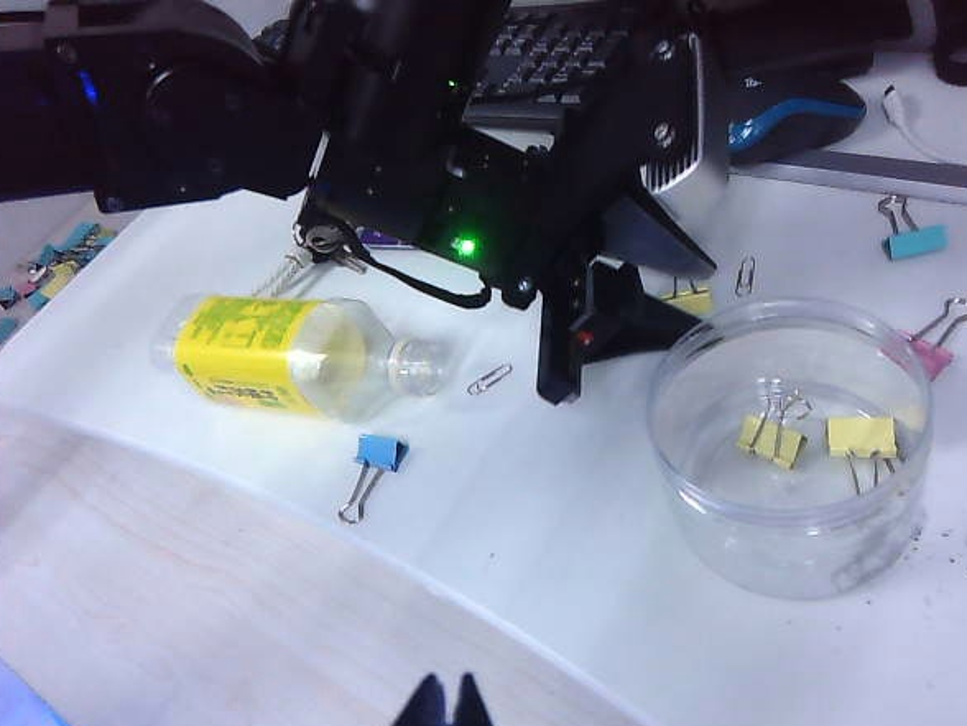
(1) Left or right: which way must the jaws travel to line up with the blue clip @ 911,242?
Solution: right
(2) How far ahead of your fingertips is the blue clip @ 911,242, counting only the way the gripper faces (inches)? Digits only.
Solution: 11.4
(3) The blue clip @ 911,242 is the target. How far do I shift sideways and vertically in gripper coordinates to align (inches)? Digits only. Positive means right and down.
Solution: 7.5, 1.8
